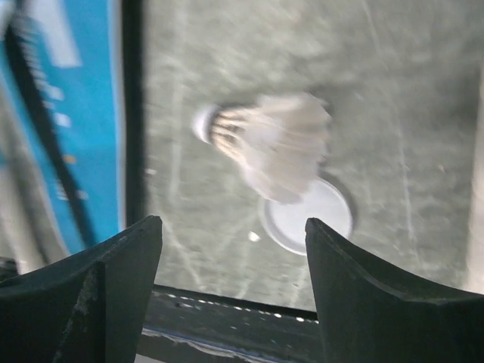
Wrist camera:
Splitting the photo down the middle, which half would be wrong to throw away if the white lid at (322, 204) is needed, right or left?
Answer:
Right.
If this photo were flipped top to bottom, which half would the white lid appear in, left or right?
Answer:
Right.
